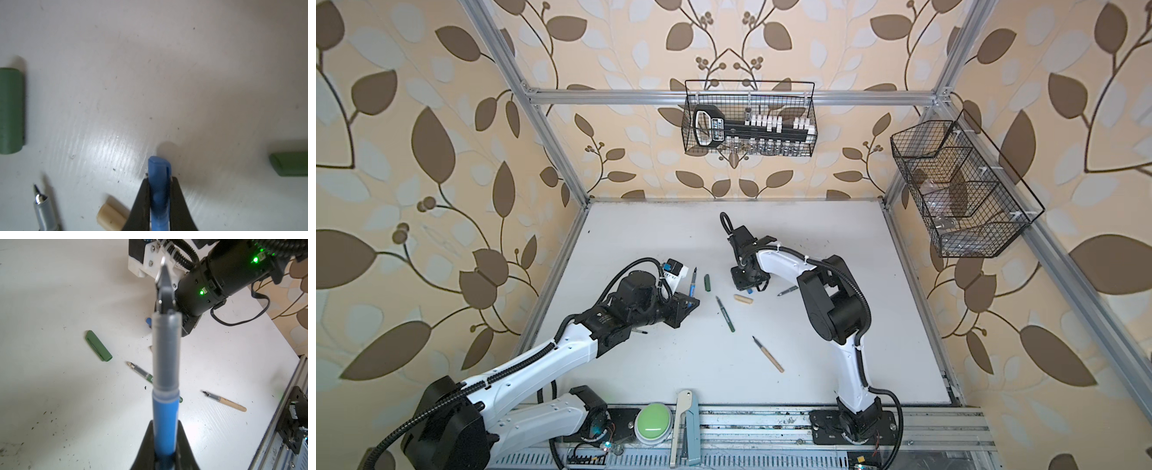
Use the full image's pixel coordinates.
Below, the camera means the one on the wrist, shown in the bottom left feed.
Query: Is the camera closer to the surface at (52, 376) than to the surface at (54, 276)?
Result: yes
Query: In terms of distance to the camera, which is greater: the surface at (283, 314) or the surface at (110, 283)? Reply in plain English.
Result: That would be the surface at (283, 314).
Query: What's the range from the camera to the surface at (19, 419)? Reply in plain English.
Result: Approximately 178 mm.
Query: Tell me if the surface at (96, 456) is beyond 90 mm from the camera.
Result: yes
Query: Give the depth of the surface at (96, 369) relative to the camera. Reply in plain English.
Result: Roughly 224 mm from the viewpoint.
